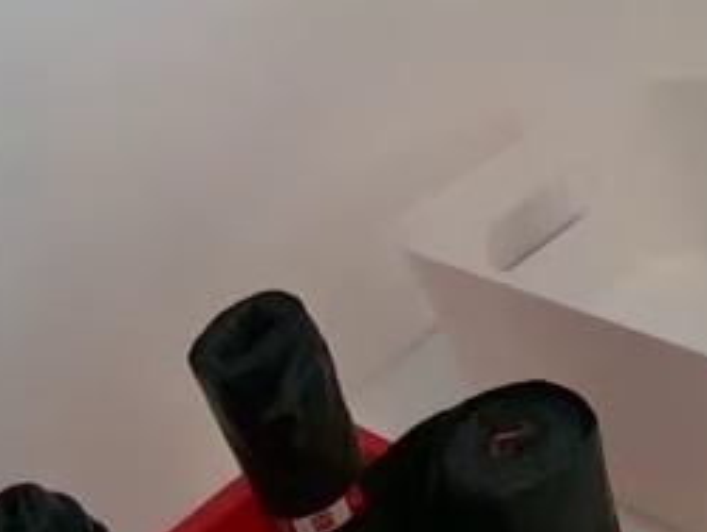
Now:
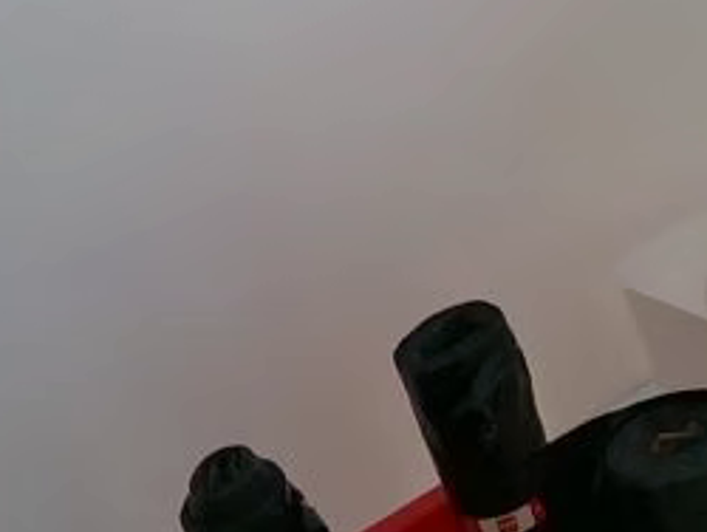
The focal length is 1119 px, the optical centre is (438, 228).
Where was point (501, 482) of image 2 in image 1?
[316, 481]
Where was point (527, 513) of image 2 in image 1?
[343, 507]
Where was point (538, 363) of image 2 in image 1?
[320, 329]
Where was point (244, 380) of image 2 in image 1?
[8, 386]
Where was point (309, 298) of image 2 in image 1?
[74, 289]
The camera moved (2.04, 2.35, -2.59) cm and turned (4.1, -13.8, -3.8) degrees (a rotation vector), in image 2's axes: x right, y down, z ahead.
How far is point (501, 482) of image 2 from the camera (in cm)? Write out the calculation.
Same point in image 1: (316, 481)
Lens distortion: small
Corrected for the turn = (316, 481) rotated by (-4.1, 13.8, 3.8) degrees = (567, 567)
Parallax in y = 567 − 482 = 85 px
Pixels from centre = 567 − 228 = 339 px
Depth = (focal length × move down − pixels from centre × move ahead) / parallax = (1119 × 2.35 − 339 × (-2.59)) / 85 = (2629.65 − (-878.01)) / 85 = 3507.66 / 85 = 41.3 cm
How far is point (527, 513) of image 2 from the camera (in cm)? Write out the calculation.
Same point in image 1: (343, 507)
Lens distortion: small
Corrected for the turn = (343, 507) rotated by (-4.1, 13.8, 3.8) degrees = (593, 598)
Parallax in y = 598 − 513 = 85 px
Pixels from centre = 598 − 228 = 370 px
Depth = (focal length × move down − pixels from centre × move ahead) / parallax = (1119 × 2.35 − 370 × (-2.59)) / 85 = (2629.65 − (-958.3)) / 85 = 3587.95 / 85 = 42.2 cm
